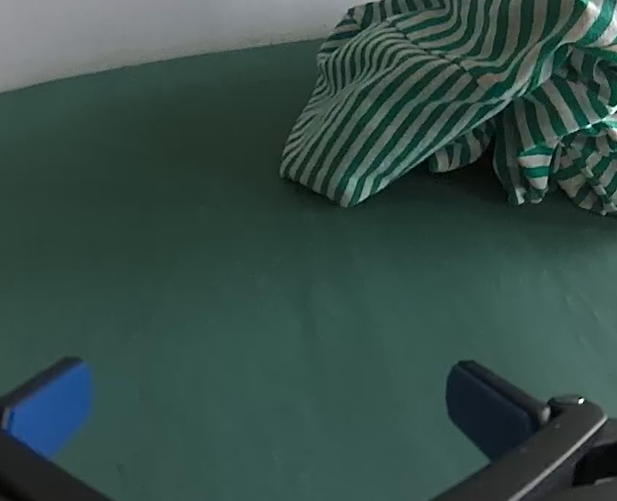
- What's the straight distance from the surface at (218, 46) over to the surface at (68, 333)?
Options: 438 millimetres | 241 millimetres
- 438 millimetres
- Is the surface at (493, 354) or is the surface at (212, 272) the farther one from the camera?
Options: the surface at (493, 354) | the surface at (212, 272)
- the surface at (212, 272)
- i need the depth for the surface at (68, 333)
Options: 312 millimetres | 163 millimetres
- 312 millimetres
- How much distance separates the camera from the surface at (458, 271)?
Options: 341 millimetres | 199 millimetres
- 341 millimetres
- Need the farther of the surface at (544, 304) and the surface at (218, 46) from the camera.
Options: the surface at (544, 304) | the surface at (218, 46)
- the surface at (218, 46)
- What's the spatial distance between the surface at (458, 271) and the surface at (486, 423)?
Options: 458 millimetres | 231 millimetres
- 231 millimetres
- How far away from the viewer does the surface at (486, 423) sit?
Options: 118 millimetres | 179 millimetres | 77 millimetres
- 118 millimetres
